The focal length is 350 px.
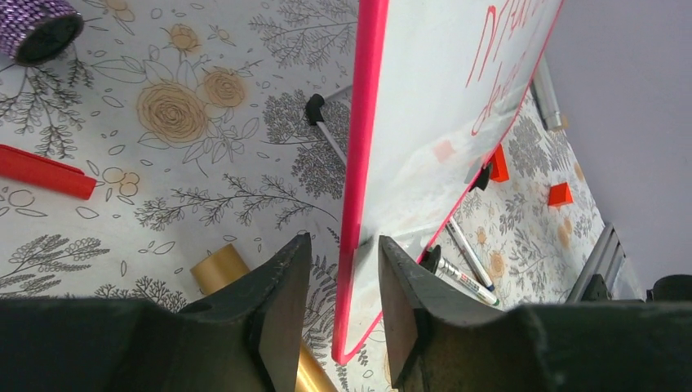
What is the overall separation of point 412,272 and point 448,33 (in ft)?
0.280

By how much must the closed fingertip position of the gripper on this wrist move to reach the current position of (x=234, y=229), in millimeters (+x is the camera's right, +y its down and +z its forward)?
(-66, 0, 64)

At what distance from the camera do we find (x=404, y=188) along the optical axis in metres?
0.155

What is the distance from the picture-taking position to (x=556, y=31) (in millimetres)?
686

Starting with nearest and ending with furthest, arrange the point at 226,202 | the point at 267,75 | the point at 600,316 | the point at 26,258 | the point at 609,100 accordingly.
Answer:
the point at 600,316 < the point at 26,258 < the point at 226,202 < the point at 267,75 < the point at 609,100

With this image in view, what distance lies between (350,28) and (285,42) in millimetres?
91

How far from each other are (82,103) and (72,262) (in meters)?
0.082

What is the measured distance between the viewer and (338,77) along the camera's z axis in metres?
0.312

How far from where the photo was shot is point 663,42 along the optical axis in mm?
595

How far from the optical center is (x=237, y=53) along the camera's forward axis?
250 millimetres

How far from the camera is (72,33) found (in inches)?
6.86

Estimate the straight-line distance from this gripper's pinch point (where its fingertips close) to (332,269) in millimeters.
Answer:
106

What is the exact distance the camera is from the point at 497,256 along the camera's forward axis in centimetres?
40.0

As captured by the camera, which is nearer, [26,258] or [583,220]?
[26,258]

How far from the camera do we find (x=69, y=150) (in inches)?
6.72

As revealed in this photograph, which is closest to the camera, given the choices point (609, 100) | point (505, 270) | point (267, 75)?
point (267, 75)

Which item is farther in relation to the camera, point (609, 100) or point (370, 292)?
point (609, 100)

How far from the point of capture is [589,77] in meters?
0.673

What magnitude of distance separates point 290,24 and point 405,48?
0.229 metres

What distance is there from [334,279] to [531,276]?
1.018 ft

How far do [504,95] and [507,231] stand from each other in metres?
0.189

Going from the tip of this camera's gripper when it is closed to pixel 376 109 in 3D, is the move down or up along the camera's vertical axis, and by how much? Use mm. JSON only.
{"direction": "up", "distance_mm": 44}

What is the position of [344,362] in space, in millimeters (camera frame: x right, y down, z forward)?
(-2, 92, 198)

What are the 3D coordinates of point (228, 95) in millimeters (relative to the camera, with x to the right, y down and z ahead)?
(-81, -70, 236)

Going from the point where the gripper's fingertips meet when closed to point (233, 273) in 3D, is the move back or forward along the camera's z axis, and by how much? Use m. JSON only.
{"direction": "forward", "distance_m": 0.031}

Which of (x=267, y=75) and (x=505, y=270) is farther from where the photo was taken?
(x=505, y=270)

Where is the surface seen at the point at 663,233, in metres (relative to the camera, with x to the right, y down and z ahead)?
(0.618, 0.067, 0.678)
